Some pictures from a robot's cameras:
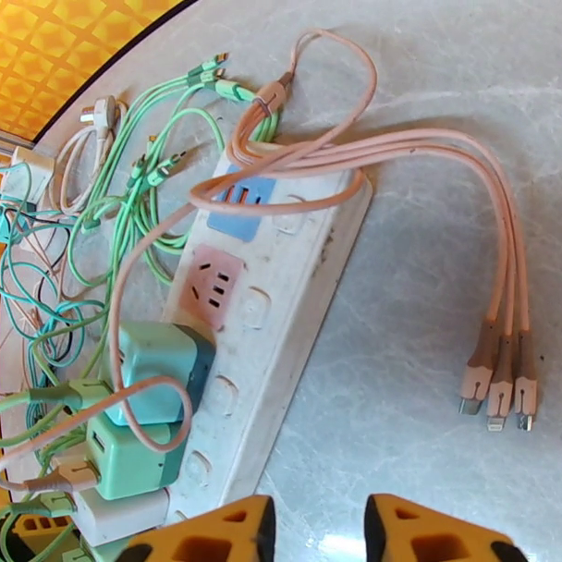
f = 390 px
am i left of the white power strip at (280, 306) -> no
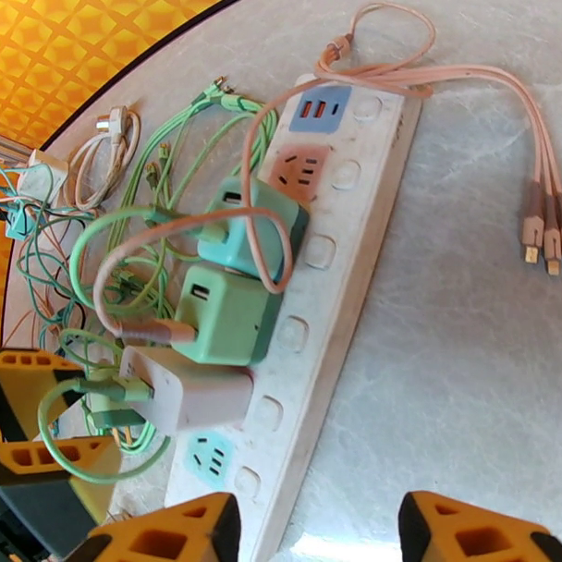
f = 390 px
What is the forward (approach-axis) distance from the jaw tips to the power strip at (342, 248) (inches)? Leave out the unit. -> 5
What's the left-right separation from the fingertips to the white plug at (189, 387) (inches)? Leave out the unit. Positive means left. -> 2
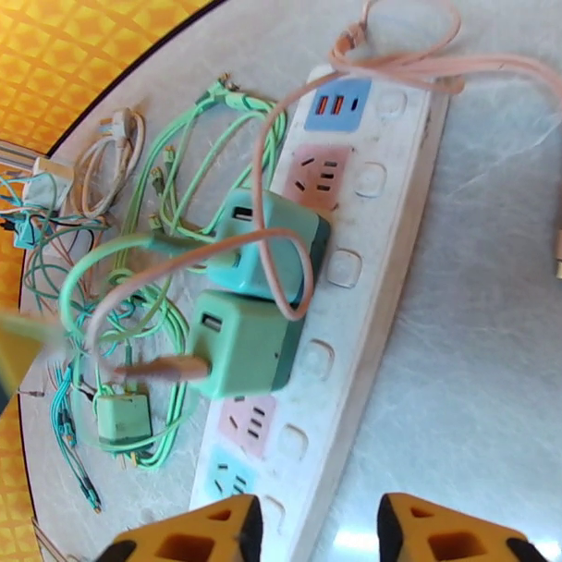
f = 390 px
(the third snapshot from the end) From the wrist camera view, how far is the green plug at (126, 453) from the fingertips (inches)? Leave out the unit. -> 4
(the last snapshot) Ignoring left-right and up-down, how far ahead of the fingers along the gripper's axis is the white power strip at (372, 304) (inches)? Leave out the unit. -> 3
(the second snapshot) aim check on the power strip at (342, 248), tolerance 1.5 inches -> yes
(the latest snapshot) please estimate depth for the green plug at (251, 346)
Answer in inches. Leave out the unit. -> 6
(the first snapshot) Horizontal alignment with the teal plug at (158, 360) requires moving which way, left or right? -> left
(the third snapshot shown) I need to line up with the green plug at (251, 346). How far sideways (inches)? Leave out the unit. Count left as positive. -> 1
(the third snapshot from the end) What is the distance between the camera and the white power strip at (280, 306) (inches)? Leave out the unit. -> 6
